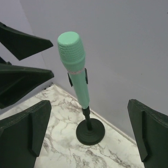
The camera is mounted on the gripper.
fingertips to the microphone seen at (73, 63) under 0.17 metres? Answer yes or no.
yes
